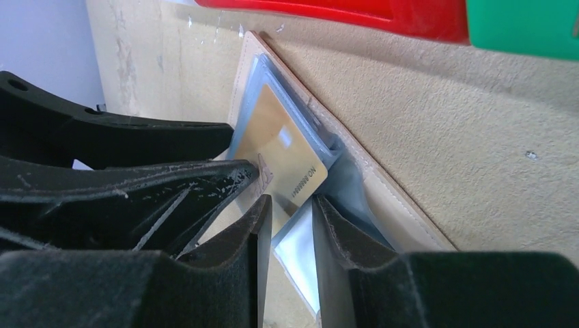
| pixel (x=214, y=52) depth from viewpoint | 20.0 cm |
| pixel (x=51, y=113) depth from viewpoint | 14.5 cm |
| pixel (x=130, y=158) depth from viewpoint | 17.0 cm |
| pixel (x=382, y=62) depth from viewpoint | 10.9 cm |
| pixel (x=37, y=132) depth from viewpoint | 14.7 cm |
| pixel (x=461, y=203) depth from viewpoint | 9.9 cm |
